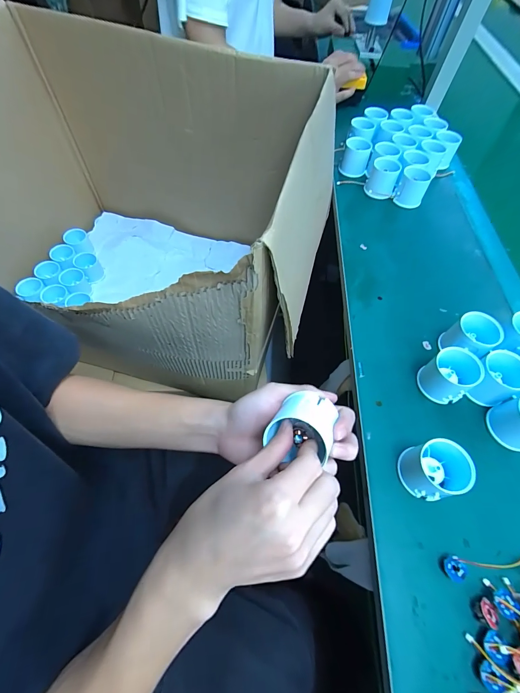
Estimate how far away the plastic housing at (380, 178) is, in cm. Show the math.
Opposite edges: (390, 157), (373, 199)
Physical span ~ 8.7 cm
Span in the image = sqrt((390 - 373)**2 + (199 - 157)**2) = 45 px
Focal length ~ 310 px
Depth = focal length * physical span / span in the image = 310 * 8.7 / 45 = 59.9 cm
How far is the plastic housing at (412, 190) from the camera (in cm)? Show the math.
Opposite edges: (420, 167), (402, 208)
Physical span ~ 8.5 cm
Span in the image = sqrt((420 - 402)**2 + (208 - 167)**2) = 45 px
Depth = focal length * physical span / span in the image = 310 * 8.5 / 45 = 58.6 cm
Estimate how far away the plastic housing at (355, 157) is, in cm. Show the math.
Opposite edges: (360, 137), (348, 178)
Physical span ~ 8.9 cm
Span in the image = sqrt((360 - 348)**2 + (178 - 137)**2) = 43 px
Depth = focal length * physical span / span in the image = 310 * 8.9 / 43 = 64.2 cm
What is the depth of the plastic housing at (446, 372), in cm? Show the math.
Opposite edges: (425, 396), (475, 355)
Physical span ~ 8.1 cm
Span in the image = sqrt((475 - 425)**2 + (396 - 355)**2) = 65 px
Depth = focal length * physical span / span in the image = 310 * 8.1 / 65 = 38.6 cm
